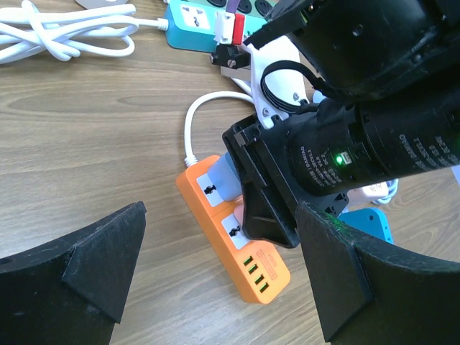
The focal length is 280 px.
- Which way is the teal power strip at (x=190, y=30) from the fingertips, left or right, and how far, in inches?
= left by 1.7
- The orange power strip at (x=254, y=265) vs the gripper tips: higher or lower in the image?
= lower
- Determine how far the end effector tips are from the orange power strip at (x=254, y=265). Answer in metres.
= 0.154
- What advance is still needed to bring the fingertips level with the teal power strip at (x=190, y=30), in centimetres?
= 27.3
